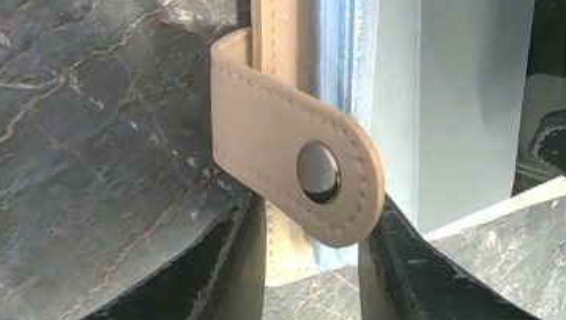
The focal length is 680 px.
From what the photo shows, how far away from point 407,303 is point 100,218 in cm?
7.6

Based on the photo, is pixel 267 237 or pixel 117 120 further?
pixel 267 237

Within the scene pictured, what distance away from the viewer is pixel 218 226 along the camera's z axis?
0.385 feet

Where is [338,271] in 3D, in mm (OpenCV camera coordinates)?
(14, 28, 175)

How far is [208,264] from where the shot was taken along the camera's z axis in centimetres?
9.9

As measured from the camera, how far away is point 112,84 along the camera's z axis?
12.9 centimetres

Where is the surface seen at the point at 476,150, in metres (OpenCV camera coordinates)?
(0.047, -0.002, 0.163)

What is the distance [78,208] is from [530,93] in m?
0.11

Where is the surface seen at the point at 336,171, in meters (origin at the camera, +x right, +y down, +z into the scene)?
(0.009, 0.002, 0.108)

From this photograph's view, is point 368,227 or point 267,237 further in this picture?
point 267,237

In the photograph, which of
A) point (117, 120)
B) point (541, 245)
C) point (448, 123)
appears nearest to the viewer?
point (117, 120)

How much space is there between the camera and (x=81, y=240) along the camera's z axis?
0.14 m

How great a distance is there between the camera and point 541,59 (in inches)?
6.45

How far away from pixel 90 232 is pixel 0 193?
1.9cm

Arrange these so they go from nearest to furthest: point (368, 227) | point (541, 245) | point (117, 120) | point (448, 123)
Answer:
1. point (368, 227)
2. point (117, 120)
3. point (448, 123)
4. point (541, 245)

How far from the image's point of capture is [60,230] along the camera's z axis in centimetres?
13.6

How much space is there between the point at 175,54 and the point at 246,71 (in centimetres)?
2.0

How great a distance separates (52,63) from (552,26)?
0.11 meters

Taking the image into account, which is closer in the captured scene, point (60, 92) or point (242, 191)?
point (60, 92)

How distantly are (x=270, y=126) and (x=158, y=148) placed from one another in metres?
0.03

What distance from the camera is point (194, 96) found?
0.14 m

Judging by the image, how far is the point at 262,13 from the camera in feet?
0.43

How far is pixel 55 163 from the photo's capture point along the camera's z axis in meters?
0.13
